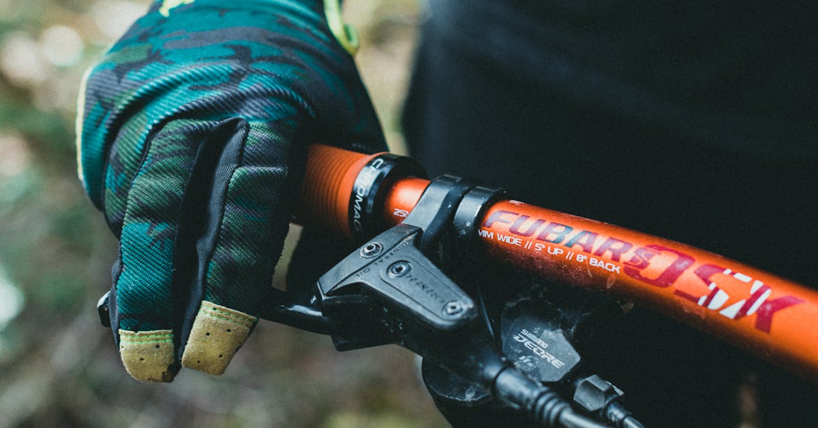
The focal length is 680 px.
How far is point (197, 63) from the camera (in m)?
0.279
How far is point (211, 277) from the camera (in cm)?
24.6
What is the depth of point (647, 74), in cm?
32.8
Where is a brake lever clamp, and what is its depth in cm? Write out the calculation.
Pixel: (391, 293)
Edges: (315, 291), (473, 301)
Size in the image = sqrt((473 - 315)^2 + (301 - 291)^2) = 158 px
Physical size: about 5.3 cm
Distance from the camera = focal length * physical size / size in the image = 680 * 5.3 / 158 = 22.8 cm
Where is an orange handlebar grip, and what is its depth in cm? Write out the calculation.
Pixel: (328, 187)
Edges: (319, 226), (339, 149)
Size in the image = sqrt((339 - 319)^2 + (226 - 149)^2) = 80 px
Physical size: about 3.3 cm
Distance from the camera = focal length * physical size / size in the image = 680 * 3.3 / 80 = 28.1 cm
